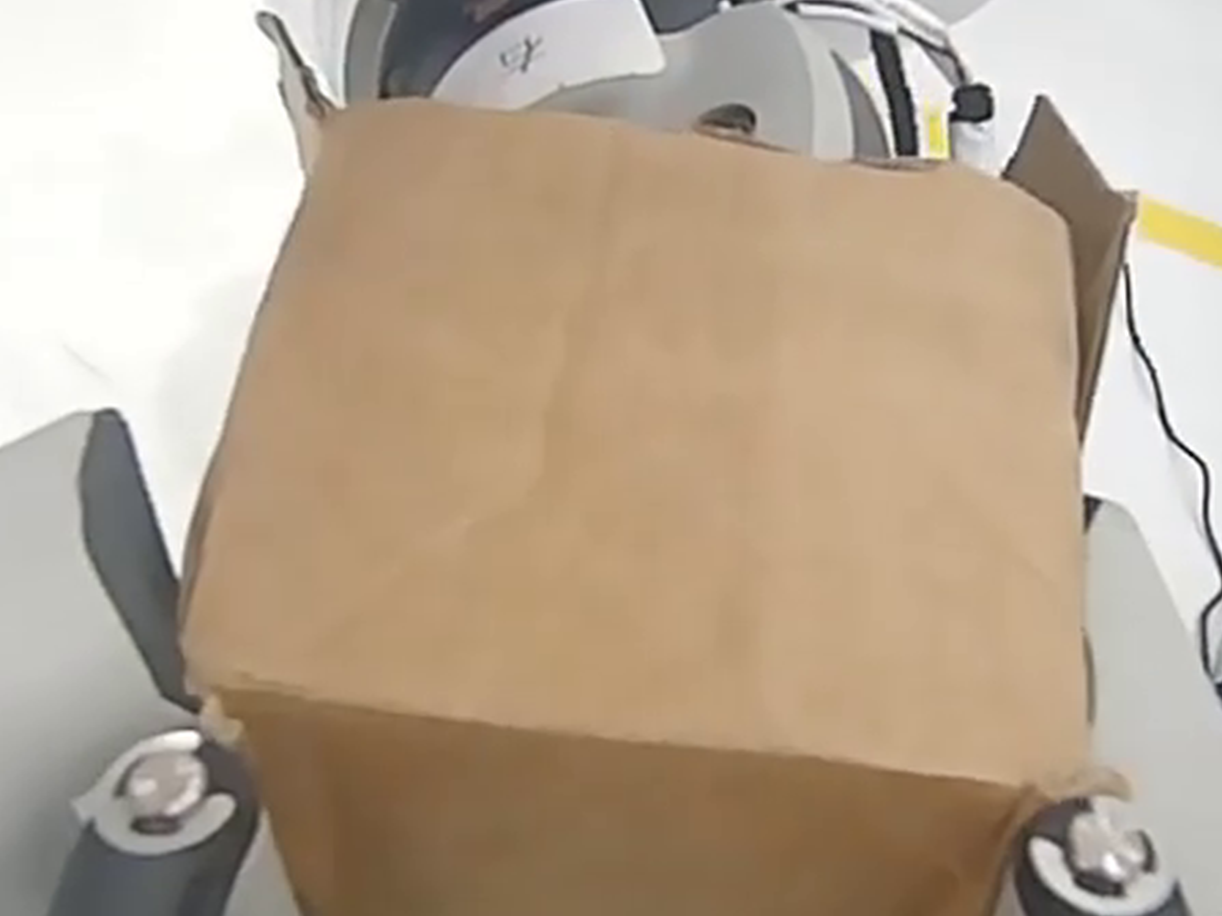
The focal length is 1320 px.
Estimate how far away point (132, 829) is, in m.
0.083
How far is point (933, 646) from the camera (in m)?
0.102
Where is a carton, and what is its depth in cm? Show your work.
Pixel: (641, 531)
Opposite edges: (190, 565), (1086, 691)
Apparent size = sqrt((1086 - 190)^2 + (691 - 565)^2) = 905 px
Actual size: about 7.0 cm
Depth = focal length * actual size / apparent size = 1320 * 7.0 / 905 = 10.2 cm
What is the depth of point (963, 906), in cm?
10.4
